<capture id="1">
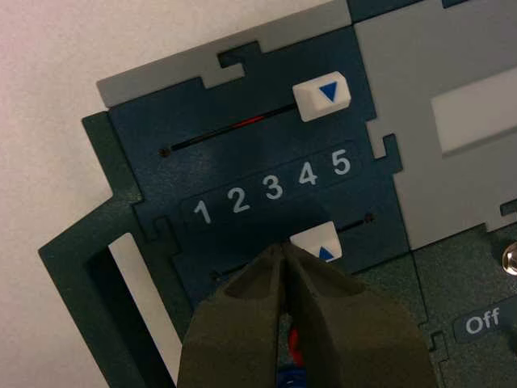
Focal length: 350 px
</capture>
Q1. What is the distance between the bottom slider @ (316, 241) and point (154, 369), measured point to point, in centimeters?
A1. 9.9 centimeters.

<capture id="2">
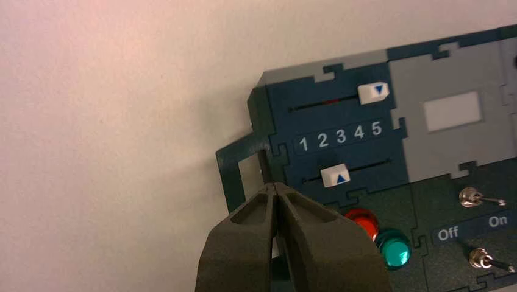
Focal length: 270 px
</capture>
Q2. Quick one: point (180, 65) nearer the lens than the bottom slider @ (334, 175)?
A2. No.

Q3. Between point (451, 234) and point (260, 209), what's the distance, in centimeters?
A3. 20.4 centimeters.

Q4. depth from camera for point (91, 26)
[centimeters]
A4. 26.5 centimeters.

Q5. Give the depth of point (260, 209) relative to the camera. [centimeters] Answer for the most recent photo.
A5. 10.2 centimeters.

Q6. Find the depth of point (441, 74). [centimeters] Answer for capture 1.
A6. 14.2 centimeters.

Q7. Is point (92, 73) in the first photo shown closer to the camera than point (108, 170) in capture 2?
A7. Yes.

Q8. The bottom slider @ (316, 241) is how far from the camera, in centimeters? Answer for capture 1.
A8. 14.5 centimeters.

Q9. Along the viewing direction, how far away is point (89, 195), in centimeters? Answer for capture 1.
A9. 21.9 centimeters.

